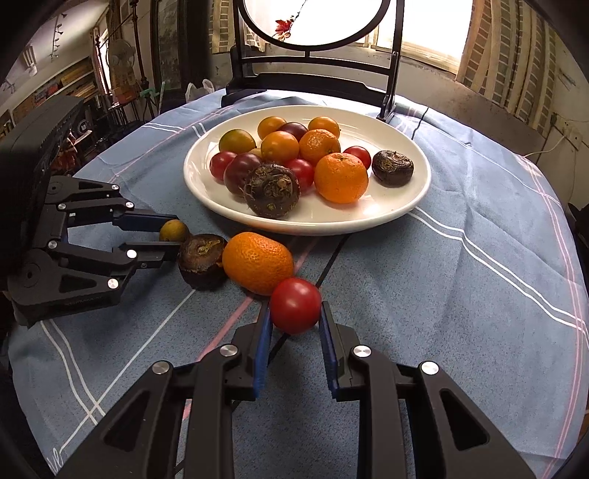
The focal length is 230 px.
the spot at pixel (374, 306) depth (from camera)	5.2 inches
the red tomato @ (295, 310) depth (from camera)	4.3 inches
the tabletop @ (460, 276) depth (from camera)	5.9 inches
the big white plate @ (412, 198) depth (from camera)	6.1 inches
the spot at pixel (191, 344) depth (from camera)	4.9 inches
the spot at pixel (365, 162) depth (from camera)	8.0 inches
